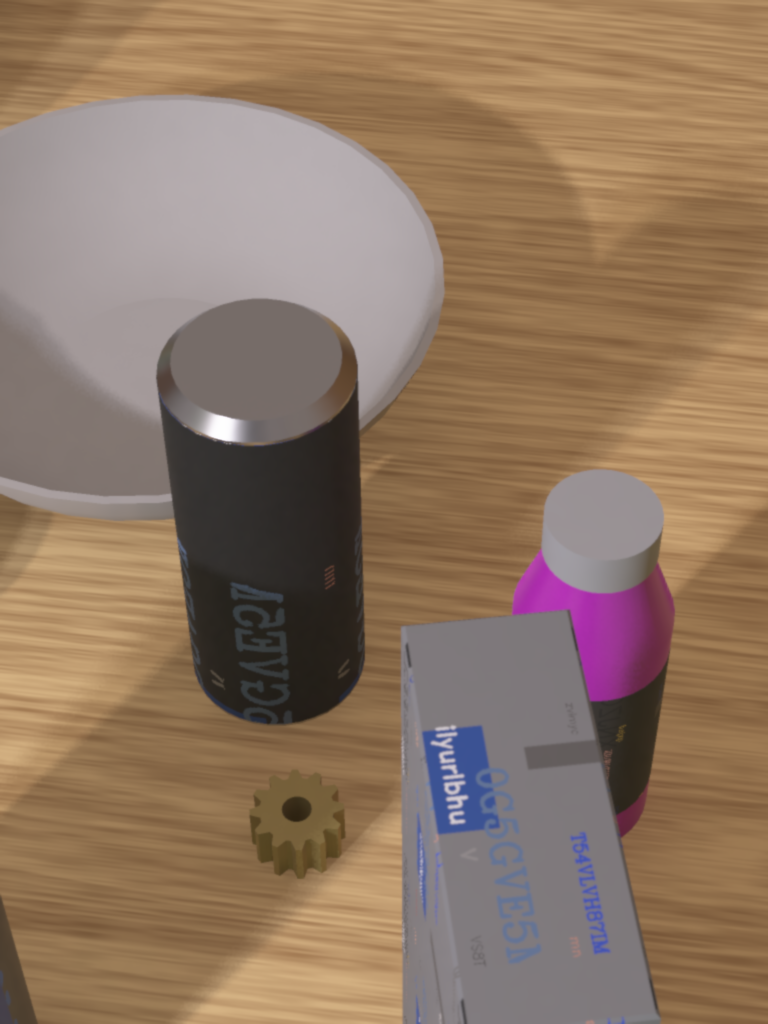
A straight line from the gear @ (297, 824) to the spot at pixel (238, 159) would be 272 mm long.
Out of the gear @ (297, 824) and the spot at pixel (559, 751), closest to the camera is the spot at pixel (559, 751).
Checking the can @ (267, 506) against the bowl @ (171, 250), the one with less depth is the can.
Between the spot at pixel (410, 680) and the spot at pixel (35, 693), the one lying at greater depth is the spot at pixel (35, 693).
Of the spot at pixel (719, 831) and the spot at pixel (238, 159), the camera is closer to the spot at pixel (719, 831).
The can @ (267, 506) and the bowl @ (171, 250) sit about 232 mm from each other.
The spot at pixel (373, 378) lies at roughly 700 mm from the camera.
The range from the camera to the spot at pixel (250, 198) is 757 mm.
